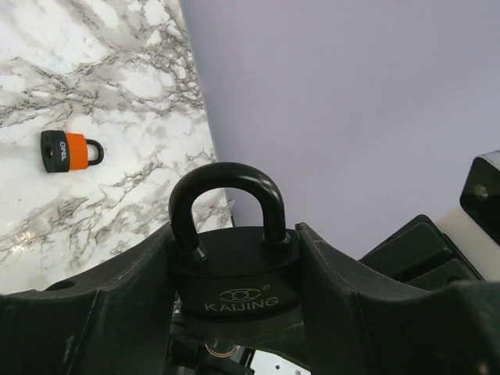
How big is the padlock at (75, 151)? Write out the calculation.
Real span ≈ 7.1 cm
Opposite edges: (41, 151), (103, 151)
Span in the image = 103 − 41 = 62 px
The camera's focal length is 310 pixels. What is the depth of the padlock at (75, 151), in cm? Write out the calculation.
Depth = focal length × real span / span in the image = 310 × 7.1 / 62 = 35.5 cm
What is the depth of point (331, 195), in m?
0.615
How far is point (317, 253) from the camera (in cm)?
10.2
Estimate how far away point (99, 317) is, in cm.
6.7
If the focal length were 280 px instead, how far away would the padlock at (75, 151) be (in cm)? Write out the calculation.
Depth = focal length × real span / span in the image = 280 × 7.1 / 62 = 32.1 cm
